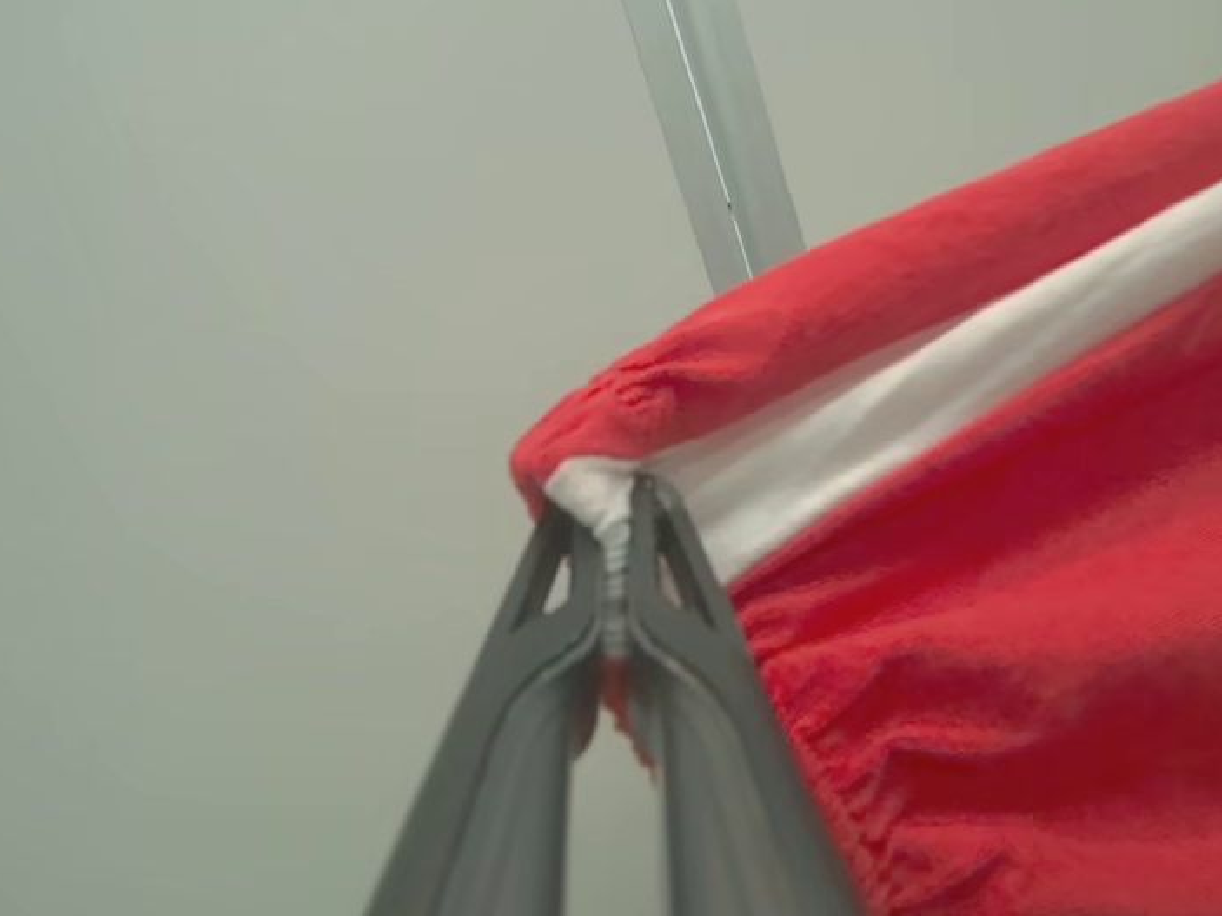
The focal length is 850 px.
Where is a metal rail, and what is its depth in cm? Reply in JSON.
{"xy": [703, 84], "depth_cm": 52.8}
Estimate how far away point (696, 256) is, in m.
0.54
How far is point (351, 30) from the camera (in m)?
0.47
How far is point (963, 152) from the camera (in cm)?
57.3
